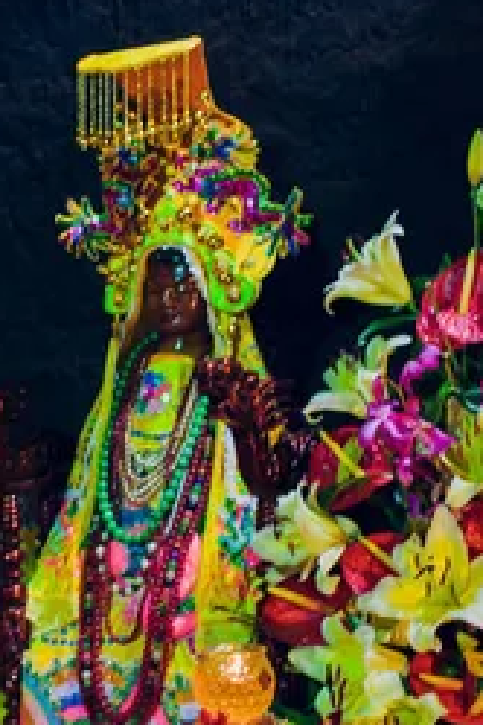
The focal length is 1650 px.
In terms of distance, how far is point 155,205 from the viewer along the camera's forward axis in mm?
2196

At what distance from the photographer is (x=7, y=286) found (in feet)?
8.60

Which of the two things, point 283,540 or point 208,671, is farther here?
point 283,540

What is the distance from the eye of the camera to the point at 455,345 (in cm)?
191

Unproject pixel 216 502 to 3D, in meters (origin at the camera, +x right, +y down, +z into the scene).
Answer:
(-0.03, 0.17, 2.04)

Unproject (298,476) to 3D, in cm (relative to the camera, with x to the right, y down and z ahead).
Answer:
(7, 13, 196)

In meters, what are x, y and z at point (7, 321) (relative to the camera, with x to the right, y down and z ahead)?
(-0.37, -0.06, 2.61)

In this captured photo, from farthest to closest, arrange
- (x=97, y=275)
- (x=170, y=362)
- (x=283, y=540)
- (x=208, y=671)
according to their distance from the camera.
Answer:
1. (x=97, y=275)
2. (x=170, y=362)
3. (x=283, y=540)
4. (x=208, y=671)

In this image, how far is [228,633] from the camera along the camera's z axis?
6.47 feet

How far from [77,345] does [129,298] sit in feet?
1.26

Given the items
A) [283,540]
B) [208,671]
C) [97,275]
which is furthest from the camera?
[97,275]

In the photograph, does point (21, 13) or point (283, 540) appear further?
point (21, 13)

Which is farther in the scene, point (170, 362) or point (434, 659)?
point (170, 362)

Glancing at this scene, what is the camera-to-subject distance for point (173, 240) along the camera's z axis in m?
2.13

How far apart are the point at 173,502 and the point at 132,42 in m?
0.80

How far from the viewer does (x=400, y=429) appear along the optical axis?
180cm

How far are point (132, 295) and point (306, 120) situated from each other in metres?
0.39

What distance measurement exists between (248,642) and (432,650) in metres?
0.33

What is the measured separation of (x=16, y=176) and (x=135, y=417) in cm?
65

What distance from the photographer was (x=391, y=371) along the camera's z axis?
228cm

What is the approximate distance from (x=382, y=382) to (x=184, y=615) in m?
0.40

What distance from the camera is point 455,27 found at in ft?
7.43

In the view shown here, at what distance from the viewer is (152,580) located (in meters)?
2.03
